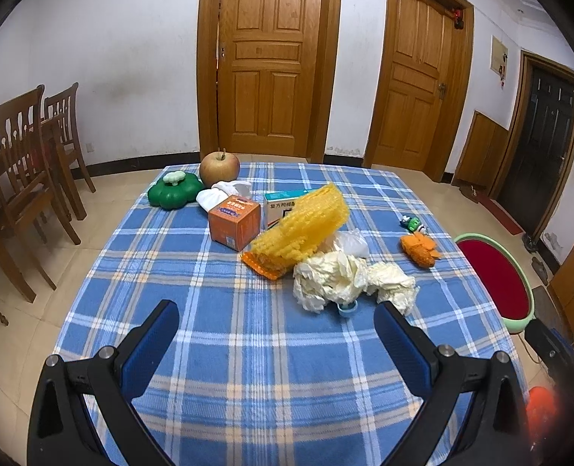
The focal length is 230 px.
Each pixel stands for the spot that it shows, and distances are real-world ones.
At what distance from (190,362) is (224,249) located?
143 millimetres

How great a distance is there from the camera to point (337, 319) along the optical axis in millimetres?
211

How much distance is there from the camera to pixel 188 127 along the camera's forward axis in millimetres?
1519

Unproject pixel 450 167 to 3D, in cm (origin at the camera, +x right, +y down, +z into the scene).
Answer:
(172.9, -68.7, 193.0)

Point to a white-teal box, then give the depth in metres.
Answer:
[281, 208], 0.288 metres

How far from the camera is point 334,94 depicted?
4.810 ft

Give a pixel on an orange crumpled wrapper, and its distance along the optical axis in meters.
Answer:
(419, 249), 0.265 meters

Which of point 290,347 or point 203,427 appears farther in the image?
point 290,347

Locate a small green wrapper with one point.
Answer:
(411,223)

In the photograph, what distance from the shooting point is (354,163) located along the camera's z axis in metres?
1.852

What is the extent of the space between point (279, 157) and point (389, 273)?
1.894 metres

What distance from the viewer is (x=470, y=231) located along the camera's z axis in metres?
1.373

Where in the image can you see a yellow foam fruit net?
[300, 227]

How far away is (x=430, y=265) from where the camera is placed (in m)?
0.261

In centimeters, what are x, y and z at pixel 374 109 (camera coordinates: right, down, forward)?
(69.3, -97.1, 155.4)

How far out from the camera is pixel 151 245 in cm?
26.5

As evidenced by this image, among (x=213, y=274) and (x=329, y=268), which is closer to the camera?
(x=329, y=268)

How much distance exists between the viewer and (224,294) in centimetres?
22.2

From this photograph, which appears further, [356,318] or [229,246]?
[229,246]

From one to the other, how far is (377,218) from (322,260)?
0.660ft

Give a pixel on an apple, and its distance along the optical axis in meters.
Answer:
[219,166], 0.349 meters

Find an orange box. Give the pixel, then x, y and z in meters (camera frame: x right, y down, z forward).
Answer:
(235,227), at (-0.057, -0.006, 0.251)

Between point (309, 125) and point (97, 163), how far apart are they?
1.949 metres
